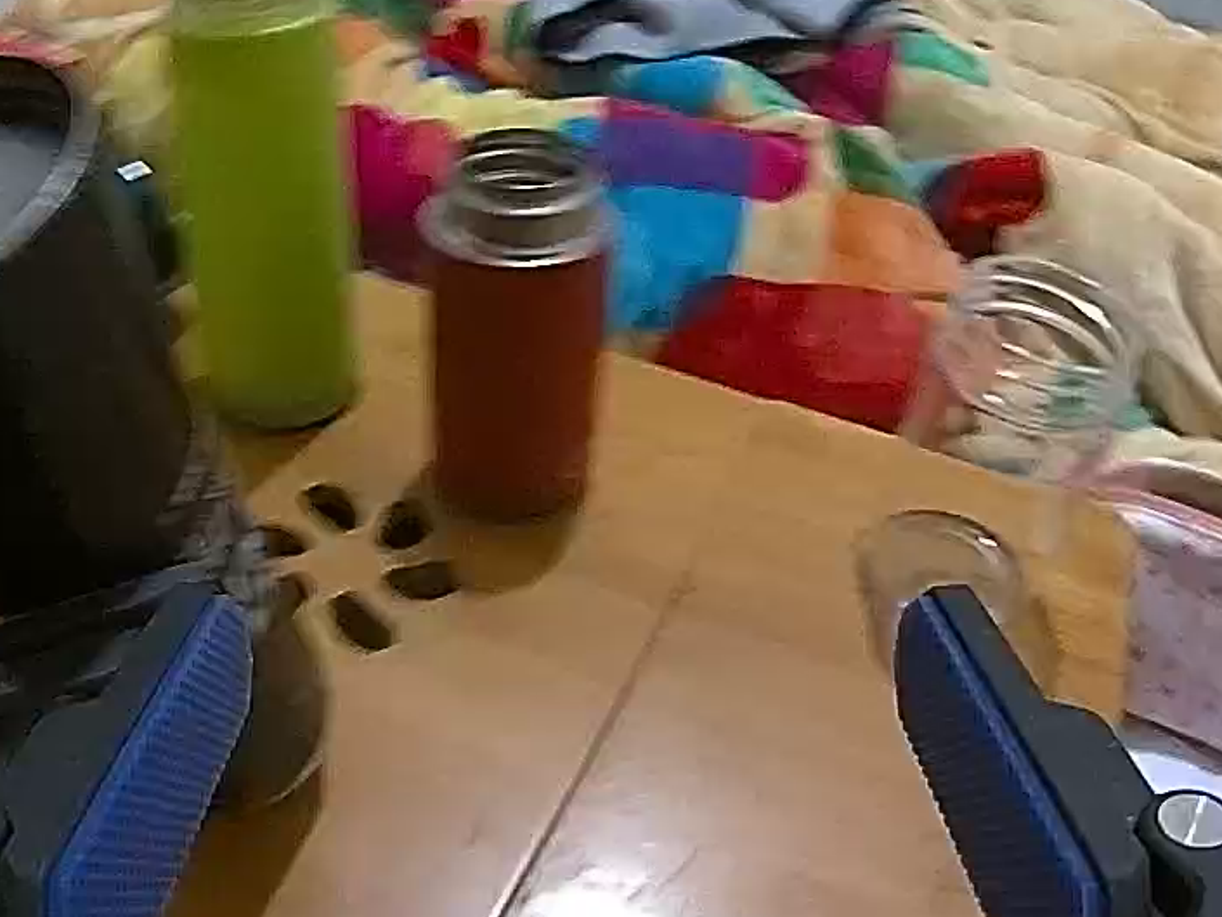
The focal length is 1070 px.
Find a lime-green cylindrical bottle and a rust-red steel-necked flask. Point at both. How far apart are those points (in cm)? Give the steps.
Lime-green cylindrical bottle: at (262, 208), depth ≈ 35.3 cm
Rust-red steel-necked flask: at (515, 326), depth ≈ 32.8 cm
Offset in the image plane ≈ 9.6 cm
Depth offset = 35.3 - 32.8 = 2.5 cm
Distance = √(offset in the image plane² + depth offset²) = √(9.6² + 2.5²) = 9.9 cm
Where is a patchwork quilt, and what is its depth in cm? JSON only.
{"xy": [760, 153], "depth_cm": 67.2}
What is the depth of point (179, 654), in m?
0.10
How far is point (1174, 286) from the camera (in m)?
0.59
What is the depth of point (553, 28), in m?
0.87
